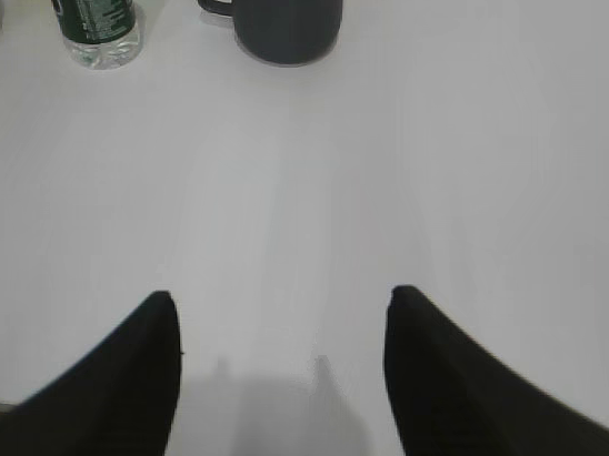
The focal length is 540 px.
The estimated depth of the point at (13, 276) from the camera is 31.7cm.
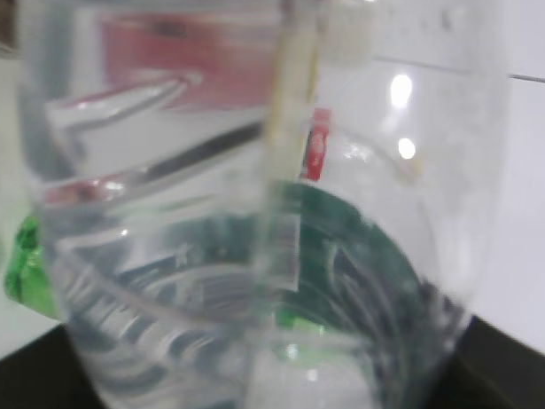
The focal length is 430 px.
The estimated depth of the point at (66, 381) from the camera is 6.4cm.
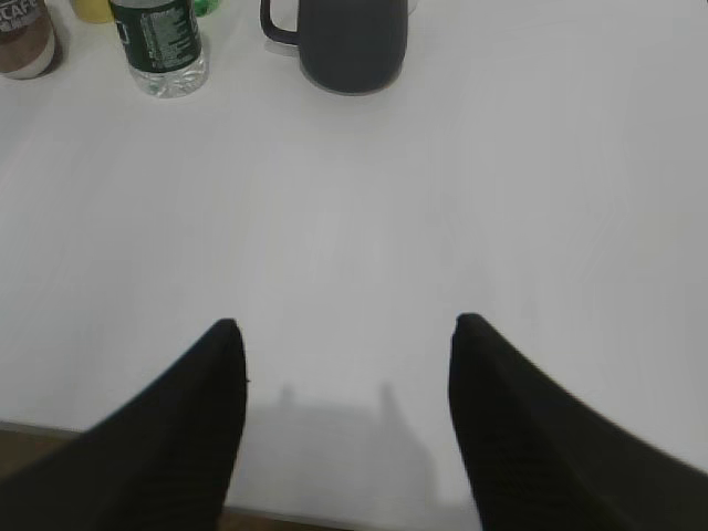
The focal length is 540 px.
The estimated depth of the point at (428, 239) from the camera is 35.3cm.
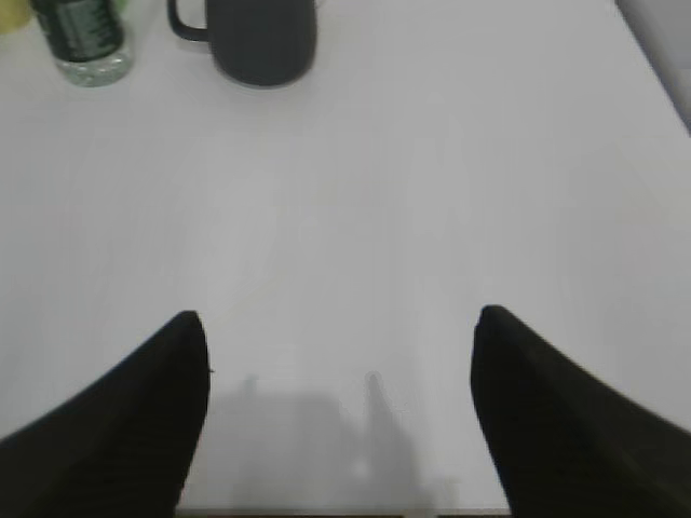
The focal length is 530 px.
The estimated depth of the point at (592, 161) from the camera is 39.6cm.
